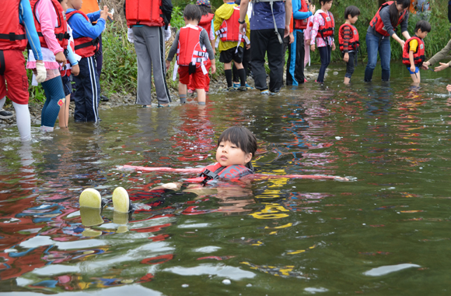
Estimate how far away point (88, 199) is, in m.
3.400
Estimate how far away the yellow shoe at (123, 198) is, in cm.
330.9
